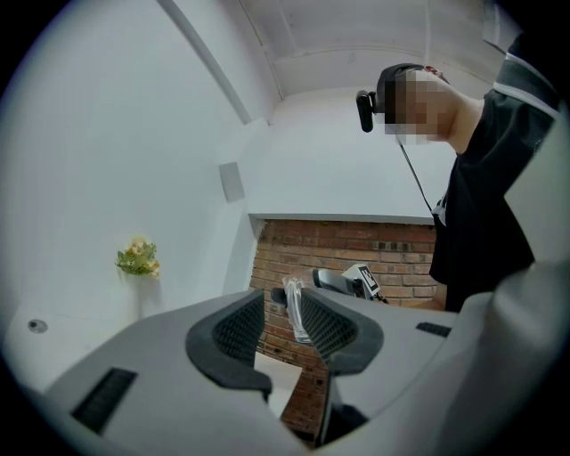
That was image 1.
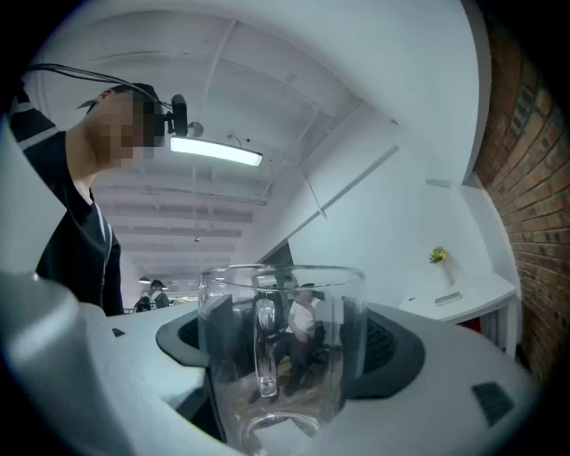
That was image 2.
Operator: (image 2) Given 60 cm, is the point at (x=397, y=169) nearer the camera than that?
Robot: no
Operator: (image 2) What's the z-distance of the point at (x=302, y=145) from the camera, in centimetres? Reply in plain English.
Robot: The camera is 214.4 cm from the point at (x=302, y=145).
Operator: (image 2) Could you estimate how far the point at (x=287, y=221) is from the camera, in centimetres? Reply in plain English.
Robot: 262.3 cm from the camera.
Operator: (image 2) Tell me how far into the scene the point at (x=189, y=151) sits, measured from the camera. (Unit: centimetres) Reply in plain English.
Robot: 118.8 cm, roughly.
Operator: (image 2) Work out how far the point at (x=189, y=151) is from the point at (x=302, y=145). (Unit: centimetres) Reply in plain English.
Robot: About 177.8 cm.
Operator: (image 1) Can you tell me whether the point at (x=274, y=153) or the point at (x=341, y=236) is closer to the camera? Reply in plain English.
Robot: The point at (x=341, y=236) is the nearer one.
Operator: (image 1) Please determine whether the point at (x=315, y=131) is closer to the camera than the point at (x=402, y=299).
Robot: no
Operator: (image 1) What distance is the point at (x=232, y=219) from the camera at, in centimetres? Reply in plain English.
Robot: Its depth is about 72.3 cm.
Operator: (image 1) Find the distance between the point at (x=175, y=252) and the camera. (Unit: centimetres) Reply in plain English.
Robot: I'd say 50.0 cm.
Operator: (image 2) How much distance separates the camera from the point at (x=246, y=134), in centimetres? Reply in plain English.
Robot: Close to 177.5 cm.
